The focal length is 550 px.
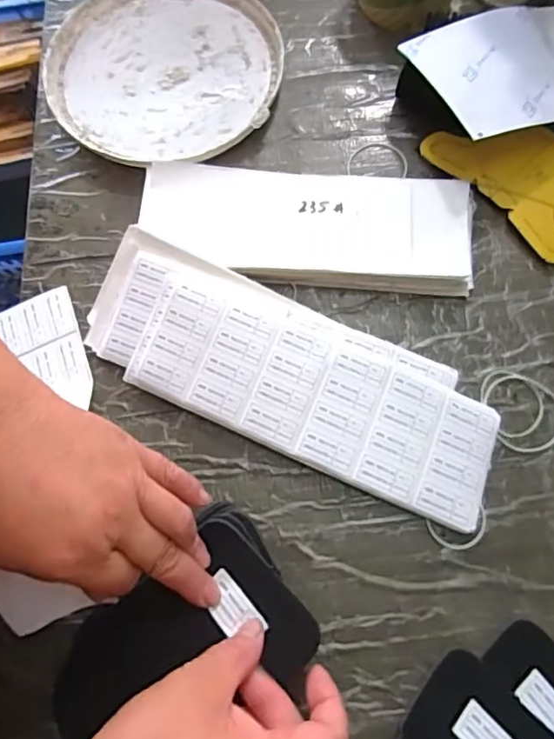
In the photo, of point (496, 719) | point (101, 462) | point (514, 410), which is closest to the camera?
point (101, 462)

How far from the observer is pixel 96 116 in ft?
1.51

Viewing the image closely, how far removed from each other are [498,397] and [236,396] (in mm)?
191

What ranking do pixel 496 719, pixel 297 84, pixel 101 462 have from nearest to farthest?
1. pixel 101 462
2. pixel 496 719
3. pixel 297 84

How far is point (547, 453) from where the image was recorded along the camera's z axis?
40.0 centimetres

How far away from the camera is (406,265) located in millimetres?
400

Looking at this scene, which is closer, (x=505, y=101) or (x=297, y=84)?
(x=505, y=101)

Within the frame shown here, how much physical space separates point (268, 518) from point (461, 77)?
35.6cm

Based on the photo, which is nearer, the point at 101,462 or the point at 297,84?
the point at 101,462

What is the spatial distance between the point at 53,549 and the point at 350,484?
7.61 inches

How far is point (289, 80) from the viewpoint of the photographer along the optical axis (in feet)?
1.52

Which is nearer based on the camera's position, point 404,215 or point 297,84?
point 404,215

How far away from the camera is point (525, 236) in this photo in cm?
42.3

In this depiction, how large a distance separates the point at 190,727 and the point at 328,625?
5.21 inches

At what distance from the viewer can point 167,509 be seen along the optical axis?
1.036 feet

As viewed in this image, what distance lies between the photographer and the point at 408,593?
1.280 ft

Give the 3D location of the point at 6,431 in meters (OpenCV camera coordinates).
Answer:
(-0.132, 0.028, 0.280)

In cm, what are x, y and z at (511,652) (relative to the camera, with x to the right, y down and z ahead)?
(14.6, 17.0, 37.8)

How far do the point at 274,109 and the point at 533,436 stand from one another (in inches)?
13.36

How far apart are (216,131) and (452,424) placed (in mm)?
309

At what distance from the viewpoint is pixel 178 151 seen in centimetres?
44.9

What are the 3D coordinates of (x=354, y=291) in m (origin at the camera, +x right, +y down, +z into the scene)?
(0.062, -0.064, 0.431)

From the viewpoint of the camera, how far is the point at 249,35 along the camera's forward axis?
1.544 ft
